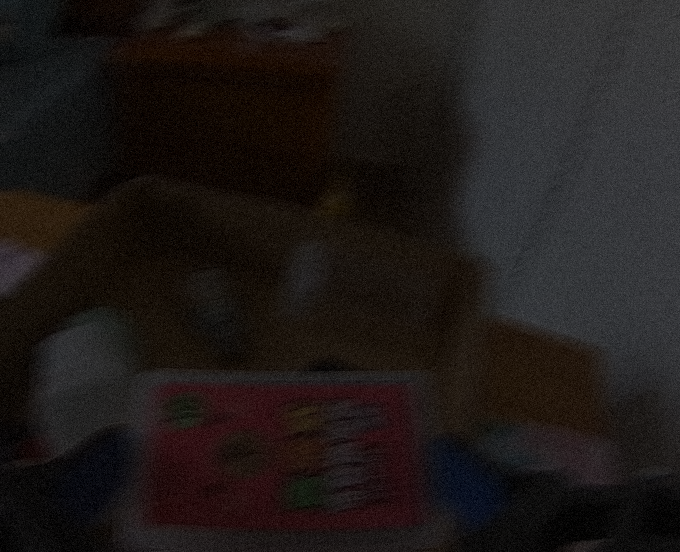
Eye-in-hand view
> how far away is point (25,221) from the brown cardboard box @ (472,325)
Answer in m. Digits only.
0.381
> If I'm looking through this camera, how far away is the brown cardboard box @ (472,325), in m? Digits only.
0.310
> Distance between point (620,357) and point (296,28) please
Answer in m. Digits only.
1.001
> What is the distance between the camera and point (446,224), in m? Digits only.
1.343
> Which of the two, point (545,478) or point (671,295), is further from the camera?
point (671,295)
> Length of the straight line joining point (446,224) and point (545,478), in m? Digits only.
1.290
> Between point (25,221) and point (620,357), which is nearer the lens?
point (25,221)
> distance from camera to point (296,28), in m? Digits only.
1.141
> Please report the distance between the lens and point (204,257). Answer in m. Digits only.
0.385
